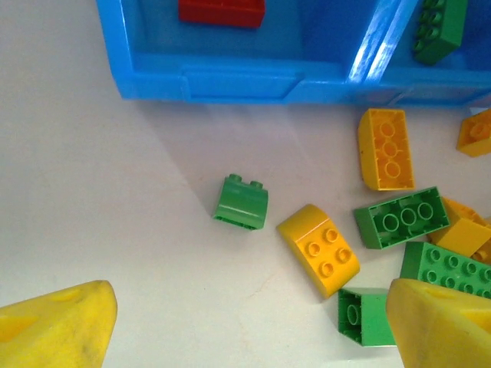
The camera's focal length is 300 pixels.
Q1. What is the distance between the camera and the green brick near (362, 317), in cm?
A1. approx. 19.2 cm

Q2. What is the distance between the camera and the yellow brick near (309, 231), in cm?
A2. approx. 20.9 cm

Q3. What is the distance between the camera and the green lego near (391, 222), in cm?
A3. approx. 22.4 cm

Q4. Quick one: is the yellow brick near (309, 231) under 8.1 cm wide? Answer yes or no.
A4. yes

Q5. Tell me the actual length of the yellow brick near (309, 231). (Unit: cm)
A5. approx. 6.0 cm

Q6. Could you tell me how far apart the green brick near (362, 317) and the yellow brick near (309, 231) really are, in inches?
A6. approx. 2.5 in

